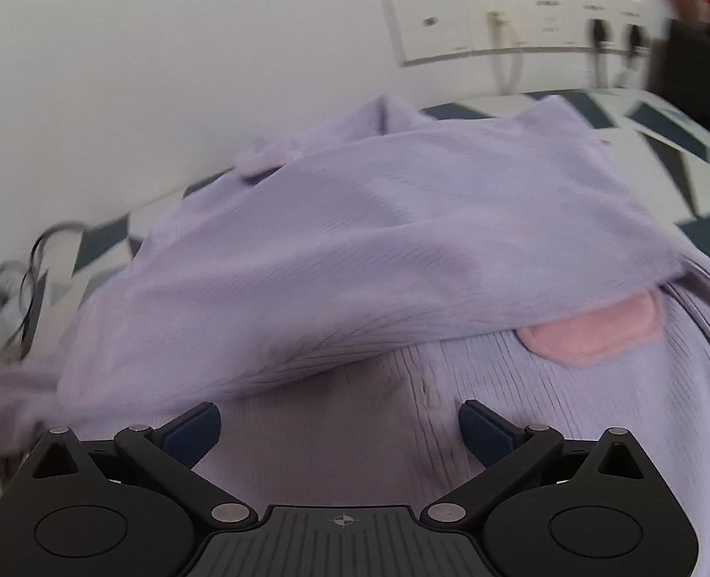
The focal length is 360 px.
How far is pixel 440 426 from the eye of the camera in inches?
5.83

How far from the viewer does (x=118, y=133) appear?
1.136ft

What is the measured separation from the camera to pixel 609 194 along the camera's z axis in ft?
0.639

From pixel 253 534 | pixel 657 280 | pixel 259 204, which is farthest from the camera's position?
pixel 259 204

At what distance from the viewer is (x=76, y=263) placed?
38.4cm

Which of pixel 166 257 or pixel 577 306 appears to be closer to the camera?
pixel 577 306

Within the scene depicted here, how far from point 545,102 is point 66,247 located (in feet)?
1.981

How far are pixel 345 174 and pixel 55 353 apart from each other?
1.140 feet

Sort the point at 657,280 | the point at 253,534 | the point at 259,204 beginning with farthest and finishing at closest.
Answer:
the point at 259,204 → the point at 657,280 → the point at 253,534

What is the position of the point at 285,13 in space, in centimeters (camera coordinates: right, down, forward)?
(-6.9, -29.2, 30.2)

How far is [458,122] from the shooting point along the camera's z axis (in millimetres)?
304

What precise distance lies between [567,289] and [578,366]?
0.040 m

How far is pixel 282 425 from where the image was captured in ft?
0.583

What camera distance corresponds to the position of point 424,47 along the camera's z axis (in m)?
0.352

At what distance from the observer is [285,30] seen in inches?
12.45

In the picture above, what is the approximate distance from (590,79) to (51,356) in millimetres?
773

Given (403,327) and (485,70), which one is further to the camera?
(485,70)

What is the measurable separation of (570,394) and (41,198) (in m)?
0.608

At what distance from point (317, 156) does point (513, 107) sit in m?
0.269

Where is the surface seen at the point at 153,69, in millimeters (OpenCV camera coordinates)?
(-217, -247, 308)

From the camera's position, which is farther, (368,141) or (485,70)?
(485,70)

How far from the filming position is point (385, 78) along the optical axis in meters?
0.377

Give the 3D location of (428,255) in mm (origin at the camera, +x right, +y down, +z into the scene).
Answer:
(37, -17, 183)
